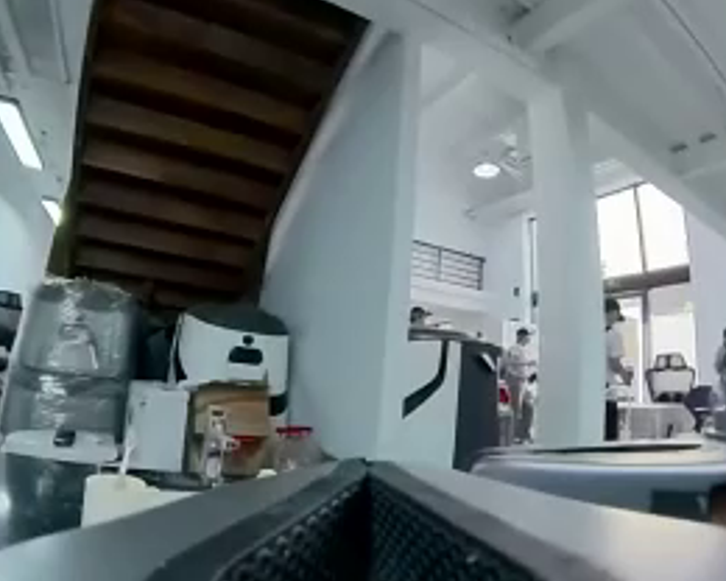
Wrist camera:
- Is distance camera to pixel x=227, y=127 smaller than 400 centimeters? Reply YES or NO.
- YES.
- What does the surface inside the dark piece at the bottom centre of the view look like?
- It is black with a fine, repeating mesh-like texture.
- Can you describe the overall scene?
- This is a bright, white-walled indoor space with a high ceiling, pillars and tall windows. Wrapped items, boxes and containers are crowded together on the left, beneath a dark staircase. On the right, a few people are standing in the background near a table and a chair.
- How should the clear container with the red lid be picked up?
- Grip it gently around its sides and keep it upright, since it may be breakable and the lid may not be tight.
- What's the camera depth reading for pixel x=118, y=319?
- The picture puts pixel x=118, y=319 at a depth of 180 centimeters.
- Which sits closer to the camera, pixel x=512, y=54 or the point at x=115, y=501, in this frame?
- Between pixel x=512, y=54 and the point at x=115, y=501, the lens is nearest to the point at x=115, y=501.
